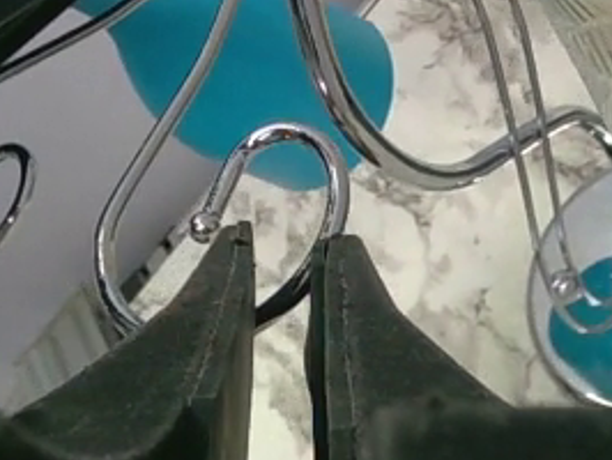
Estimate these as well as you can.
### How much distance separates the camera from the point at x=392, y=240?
57.9 centimeters.

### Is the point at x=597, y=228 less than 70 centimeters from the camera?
yes

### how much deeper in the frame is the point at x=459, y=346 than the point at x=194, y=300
The point at x=459, y=346 is 40.3 centimeters farther back.

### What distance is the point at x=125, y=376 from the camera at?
Looks like 9.2 centimeters.

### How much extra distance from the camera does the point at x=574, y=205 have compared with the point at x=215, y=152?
By about 13.1 centimeters.

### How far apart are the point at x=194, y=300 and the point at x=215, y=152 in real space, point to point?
My estimate is 25.0 centimeters.

